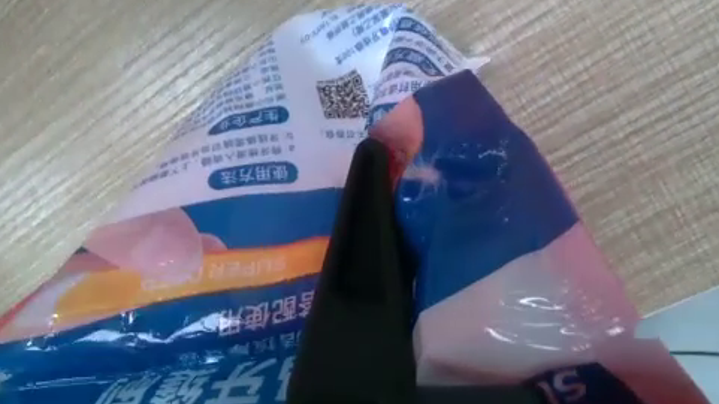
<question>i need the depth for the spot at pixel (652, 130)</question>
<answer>approximately 0.142 meters</answer>
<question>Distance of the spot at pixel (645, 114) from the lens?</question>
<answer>approximately 0.142 meters</answer>
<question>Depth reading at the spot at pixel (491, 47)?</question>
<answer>approximately 0.147 meters</answer>
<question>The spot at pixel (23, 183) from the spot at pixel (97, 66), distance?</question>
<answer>approximately 0.069 meters</answer>
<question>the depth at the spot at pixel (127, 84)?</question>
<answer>approximately 0.180 meters</answer>
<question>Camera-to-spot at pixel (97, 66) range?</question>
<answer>approximately 0.181 meters</answer>
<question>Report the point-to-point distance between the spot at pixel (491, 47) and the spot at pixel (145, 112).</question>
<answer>approximately 0.127 meters</answer>
